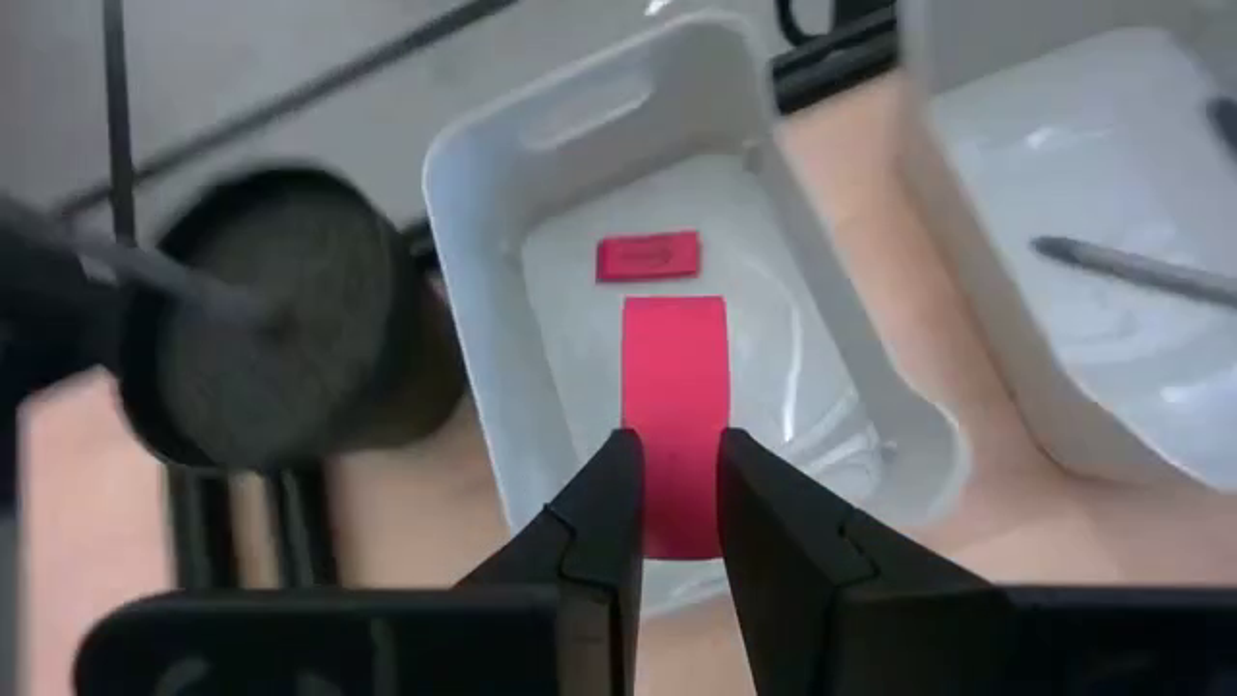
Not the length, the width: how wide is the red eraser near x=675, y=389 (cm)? ~1.7 centimeters
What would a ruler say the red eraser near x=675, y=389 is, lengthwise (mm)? ~46 millimeters
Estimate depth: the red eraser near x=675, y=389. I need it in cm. ~10.9 centimeters
